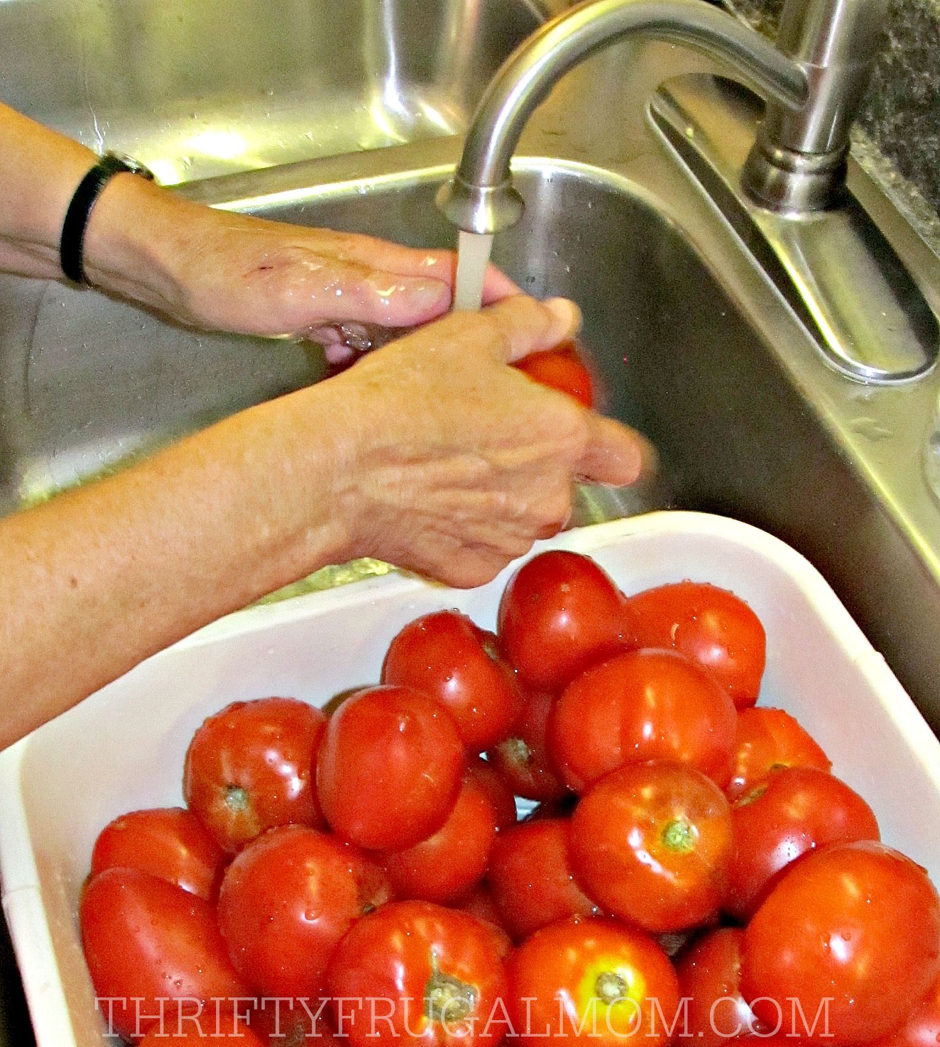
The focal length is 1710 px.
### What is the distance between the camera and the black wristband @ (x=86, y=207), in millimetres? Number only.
735

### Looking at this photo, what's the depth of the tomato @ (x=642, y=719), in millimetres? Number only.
640

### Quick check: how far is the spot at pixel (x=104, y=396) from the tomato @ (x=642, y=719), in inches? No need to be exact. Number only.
15

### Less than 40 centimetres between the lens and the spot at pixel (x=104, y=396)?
no

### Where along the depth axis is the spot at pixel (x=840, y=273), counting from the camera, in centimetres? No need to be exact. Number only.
77

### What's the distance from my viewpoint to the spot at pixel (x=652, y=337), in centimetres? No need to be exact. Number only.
86

